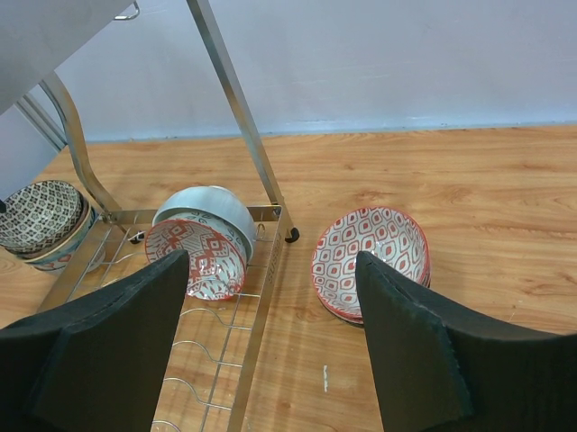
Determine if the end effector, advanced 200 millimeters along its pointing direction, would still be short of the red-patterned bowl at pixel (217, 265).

no

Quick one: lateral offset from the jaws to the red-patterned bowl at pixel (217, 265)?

left 78 millimeters

